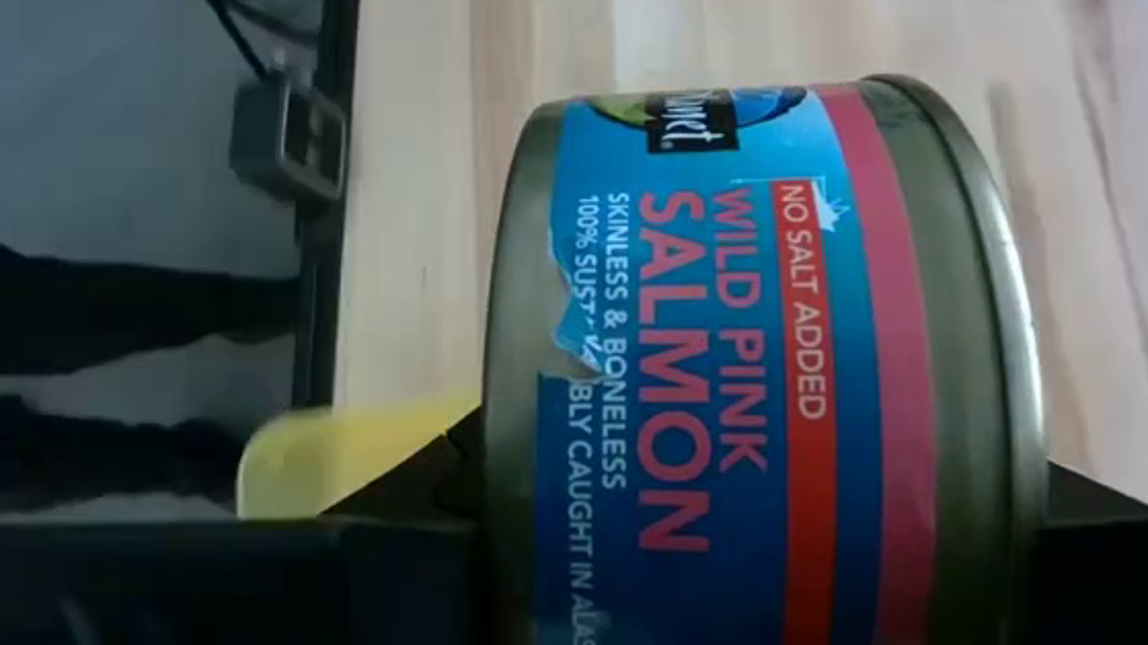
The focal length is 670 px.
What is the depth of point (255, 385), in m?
0.323
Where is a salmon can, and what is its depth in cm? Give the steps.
Location: (764, 452)
Opposite edges: (485, 363), (1035, 358)
Span in the image = √((1035 − 485)² + (363 − 358)²) = 550 px
Physical span ≈ 4.6 cm
Distance = focal length × physical span / span in the image = 670 × 4.6 / 550 = 5.6 cm
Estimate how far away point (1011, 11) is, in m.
0.330
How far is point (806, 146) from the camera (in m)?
0.069
